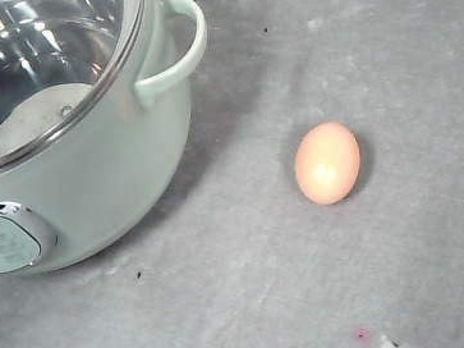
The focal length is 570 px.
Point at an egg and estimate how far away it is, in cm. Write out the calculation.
Location: (329, 159)
Edges: (327, 123), (327, 204)
Size in pixels = 204 - 123 = 81 px
True size ~ 5.5 cm
Distance from the camera = focal length * true size / size in pixels = 570 * 5.5 / 81 = 38.7 cm
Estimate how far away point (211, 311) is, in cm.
39.0
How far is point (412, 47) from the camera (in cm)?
44.2
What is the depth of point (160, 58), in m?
0.352
